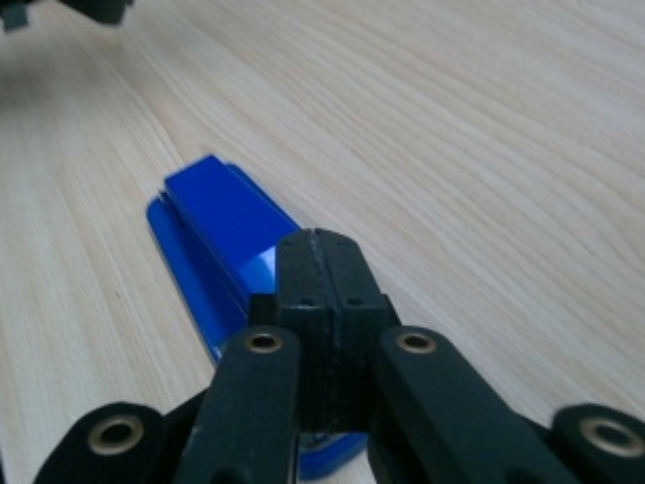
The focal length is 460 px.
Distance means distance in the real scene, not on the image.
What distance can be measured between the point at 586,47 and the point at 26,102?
1.092 feet

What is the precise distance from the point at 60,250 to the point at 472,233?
181mm

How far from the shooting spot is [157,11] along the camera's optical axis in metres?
0.337

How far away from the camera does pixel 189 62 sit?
11.34 inches

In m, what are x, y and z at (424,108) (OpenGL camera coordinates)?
(0.051, 0.068, -0.238)

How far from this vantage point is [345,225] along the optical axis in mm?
198

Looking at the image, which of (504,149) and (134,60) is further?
(134,60)

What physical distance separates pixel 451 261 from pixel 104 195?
16.6 cm

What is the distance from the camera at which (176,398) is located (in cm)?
15.7

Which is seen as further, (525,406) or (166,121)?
(166,121)

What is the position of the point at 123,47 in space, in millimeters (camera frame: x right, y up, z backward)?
(-140, 138, -310)

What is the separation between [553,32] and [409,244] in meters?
0.169

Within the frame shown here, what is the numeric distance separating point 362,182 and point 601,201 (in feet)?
0.310

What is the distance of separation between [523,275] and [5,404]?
0.197 meters

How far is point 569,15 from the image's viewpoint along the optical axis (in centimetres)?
27.6

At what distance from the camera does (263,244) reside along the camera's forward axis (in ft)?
0.517

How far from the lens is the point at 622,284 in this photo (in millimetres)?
172

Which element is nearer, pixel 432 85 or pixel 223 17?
pixel 432 85

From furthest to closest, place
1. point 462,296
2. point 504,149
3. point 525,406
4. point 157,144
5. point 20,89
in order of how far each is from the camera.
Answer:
point 20,89, point 157,144, point 504,149, point 462,296, point 525,406

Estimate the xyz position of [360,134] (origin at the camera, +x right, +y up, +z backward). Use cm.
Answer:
(1.8, 5.4, -23.1)

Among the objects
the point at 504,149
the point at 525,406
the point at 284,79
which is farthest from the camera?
the point at 284,79

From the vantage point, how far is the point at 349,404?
80mm

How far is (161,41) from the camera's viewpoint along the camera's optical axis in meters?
0.309
